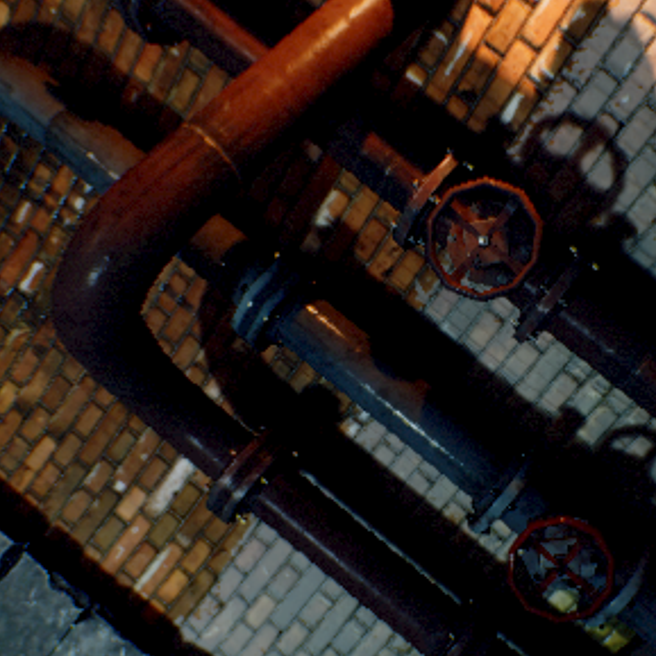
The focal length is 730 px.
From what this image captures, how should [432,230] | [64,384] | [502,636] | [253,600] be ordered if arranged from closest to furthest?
[432,230], [502,636], [253,600], [64,384]

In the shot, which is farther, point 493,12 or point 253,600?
point 253,600

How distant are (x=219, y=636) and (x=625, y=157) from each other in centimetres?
257

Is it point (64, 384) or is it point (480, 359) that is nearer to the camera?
point (480, 359)

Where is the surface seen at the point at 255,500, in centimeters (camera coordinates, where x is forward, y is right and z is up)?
(268, -24, -63)

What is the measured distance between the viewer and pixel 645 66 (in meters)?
2.20

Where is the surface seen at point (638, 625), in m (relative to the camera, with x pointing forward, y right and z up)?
(2.27, 1.06, -1.02)

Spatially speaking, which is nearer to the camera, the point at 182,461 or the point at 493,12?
the point at 493,12

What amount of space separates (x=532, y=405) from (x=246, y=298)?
1110 mm

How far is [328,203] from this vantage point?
2.83m

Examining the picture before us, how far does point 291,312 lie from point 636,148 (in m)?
1.28

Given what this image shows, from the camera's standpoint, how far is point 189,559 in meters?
3.27

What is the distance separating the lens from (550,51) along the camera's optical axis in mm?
2327

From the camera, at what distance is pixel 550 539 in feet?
7.24

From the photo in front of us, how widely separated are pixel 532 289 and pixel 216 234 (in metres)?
1.13

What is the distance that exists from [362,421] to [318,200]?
34.5 inches

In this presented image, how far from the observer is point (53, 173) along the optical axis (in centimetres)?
329

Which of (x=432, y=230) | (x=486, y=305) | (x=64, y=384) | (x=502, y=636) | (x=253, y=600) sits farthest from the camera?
(x=64, y=384)

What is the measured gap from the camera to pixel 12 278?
135 inches

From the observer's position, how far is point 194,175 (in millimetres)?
1961

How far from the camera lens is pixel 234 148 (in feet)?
6.57

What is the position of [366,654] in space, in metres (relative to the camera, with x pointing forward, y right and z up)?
(3.04, 0.18, -1.40)

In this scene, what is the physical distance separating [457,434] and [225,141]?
1180mm
